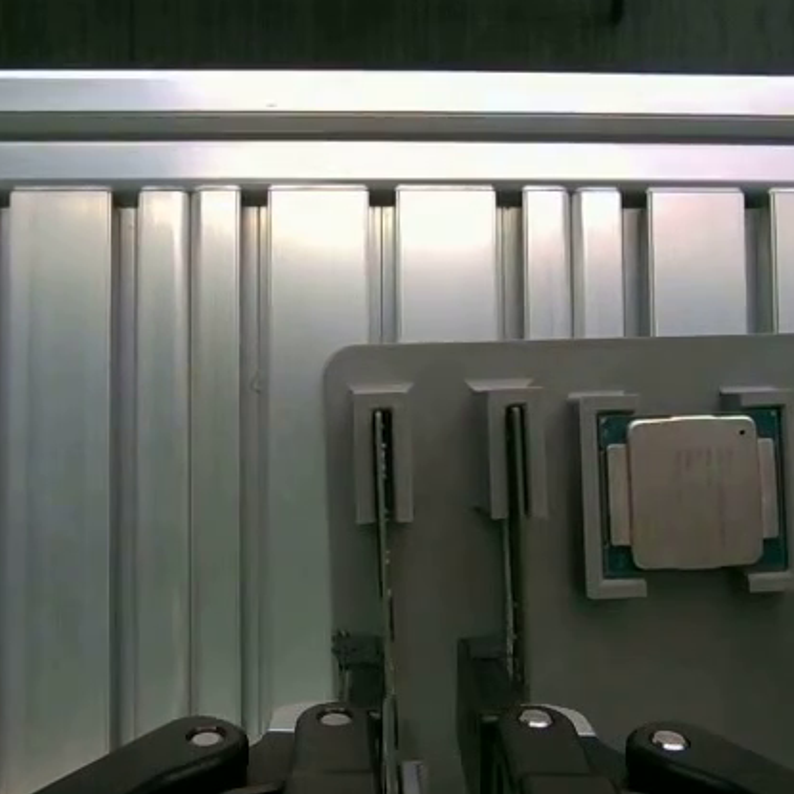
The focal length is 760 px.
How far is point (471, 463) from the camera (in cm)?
22.4
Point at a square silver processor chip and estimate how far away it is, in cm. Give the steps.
Location: (693, 467)
Edges: (693, 418), (697, 569)
Size in pixels = √((697 − 693)² + (569 − 418)²) = 151 px
Real size ≈ 4.3 cm
Depth = focal length × real size ÷ size in pixels = 760 × 4.3 ÷ 151 = 21.6 cm
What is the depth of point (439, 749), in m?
0.219
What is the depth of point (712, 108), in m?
0.240
